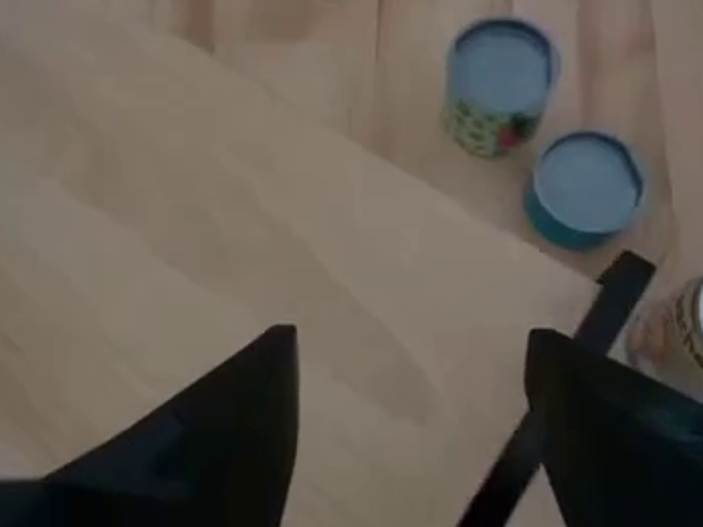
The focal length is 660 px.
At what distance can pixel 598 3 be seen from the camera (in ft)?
1.430

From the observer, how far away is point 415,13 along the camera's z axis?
446 millimetres

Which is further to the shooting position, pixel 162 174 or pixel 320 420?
pixel 162 174

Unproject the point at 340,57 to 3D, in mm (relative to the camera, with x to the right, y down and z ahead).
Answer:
(-7, -140, 441)

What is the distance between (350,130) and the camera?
1.392ft

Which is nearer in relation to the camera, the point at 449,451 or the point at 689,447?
the point at 689,447

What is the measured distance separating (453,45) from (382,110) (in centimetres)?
7.3

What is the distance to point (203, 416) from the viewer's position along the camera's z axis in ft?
0.240

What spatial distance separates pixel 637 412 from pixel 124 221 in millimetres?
225

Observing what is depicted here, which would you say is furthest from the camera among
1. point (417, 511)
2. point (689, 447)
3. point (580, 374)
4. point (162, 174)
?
point (162, 174)

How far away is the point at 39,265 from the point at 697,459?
0.819ft

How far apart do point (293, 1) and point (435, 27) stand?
102mm

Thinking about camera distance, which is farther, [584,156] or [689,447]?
[584,156]

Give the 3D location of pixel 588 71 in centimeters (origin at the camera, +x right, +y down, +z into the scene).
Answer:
(15.5, -12.6, 42.1)

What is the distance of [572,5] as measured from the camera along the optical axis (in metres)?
0.437

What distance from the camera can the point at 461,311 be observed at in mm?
237

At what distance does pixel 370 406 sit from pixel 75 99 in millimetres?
179

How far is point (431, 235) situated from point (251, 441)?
0.589 ft

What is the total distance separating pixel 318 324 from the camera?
0.241m

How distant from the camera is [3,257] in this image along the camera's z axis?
26.0cm

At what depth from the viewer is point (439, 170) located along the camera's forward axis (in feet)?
1.347

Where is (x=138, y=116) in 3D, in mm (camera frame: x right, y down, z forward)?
(-89, -62, 274)

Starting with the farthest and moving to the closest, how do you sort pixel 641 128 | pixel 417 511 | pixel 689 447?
pixel 641 128 > pixel 417 511 > pixel 689 447
